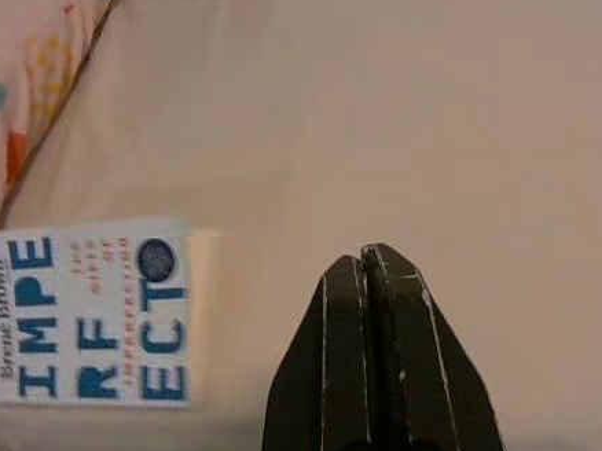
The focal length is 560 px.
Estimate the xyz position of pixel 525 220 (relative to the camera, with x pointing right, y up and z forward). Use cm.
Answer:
(17.1, 0.4, 42.7)

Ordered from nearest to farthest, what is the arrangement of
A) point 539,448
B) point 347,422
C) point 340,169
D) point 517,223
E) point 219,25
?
point 347,422 < point 539,448 < point 517,223 < point 340,169 < point 219,25

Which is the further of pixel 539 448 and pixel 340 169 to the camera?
pixel 340 169

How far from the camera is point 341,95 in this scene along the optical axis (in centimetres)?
54.9

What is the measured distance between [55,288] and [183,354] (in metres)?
0.127

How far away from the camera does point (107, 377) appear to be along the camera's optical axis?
0.456 metres

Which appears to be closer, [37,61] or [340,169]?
[340,169]

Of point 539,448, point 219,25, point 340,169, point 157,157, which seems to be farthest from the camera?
point 219,25

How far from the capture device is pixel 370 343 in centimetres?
7.9

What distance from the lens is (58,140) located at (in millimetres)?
643

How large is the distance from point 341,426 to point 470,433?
15 millimetres

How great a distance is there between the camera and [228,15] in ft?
2.210

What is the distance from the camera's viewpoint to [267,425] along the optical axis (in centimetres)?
7.1

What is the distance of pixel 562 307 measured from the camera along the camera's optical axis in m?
0.387

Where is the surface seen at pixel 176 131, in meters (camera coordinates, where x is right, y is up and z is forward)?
(-0.126, 0.096, 0.583)

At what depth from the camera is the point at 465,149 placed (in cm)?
47.7

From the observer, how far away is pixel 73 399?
1.527 ft

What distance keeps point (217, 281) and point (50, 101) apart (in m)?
0.332

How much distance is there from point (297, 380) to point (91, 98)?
0.653m

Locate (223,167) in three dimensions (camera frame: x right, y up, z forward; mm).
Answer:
(-73, 55, 539)

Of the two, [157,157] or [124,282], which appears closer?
[124,282]

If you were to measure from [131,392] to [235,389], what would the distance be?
86 mm

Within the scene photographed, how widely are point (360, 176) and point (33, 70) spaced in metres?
0.389
